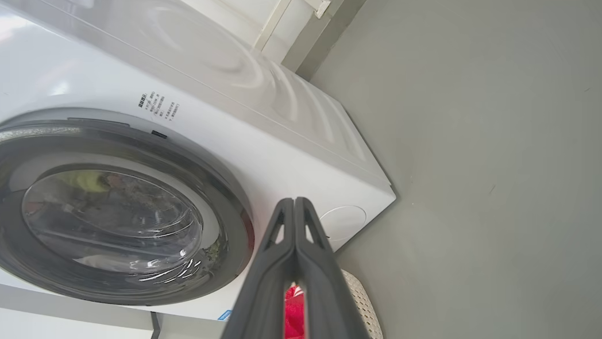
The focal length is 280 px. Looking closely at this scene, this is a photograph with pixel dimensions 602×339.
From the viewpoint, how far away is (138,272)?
55.0 cm

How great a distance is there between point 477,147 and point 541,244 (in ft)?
0.56

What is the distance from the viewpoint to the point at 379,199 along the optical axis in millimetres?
512

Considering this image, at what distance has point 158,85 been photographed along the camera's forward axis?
0.32 meters

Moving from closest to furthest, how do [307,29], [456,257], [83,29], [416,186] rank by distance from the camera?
[83,29] < [456,257] < [416,186] < [307,29]

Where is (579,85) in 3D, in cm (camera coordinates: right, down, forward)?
(36.9, -11.2, 36.6)

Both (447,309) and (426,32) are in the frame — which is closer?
(447,309)

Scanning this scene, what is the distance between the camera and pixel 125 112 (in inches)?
13.19

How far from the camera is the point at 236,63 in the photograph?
19.70 inches

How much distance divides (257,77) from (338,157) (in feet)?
0.70

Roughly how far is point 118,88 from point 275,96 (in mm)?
257

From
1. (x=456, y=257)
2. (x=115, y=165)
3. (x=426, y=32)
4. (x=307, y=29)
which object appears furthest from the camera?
(x=307, y=29)

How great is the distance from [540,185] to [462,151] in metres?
0.13

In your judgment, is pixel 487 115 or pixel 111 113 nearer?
pixel 111 113

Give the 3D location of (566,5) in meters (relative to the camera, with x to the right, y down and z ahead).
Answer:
(0.404, -0.249, 0.410)

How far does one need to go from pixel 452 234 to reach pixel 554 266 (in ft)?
0.42

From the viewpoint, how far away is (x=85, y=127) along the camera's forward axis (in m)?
0.30

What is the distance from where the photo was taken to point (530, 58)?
1.416ft

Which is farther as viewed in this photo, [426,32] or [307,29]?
[307,29]

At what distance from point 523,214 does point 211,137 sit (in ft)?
1.40

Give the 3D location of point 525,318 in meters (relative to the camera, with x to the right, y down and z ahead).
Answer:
(0.262, 0.174, 0.330)

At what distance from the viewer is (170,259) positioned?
1.799ft

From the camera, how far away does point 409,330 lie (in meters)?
0.44
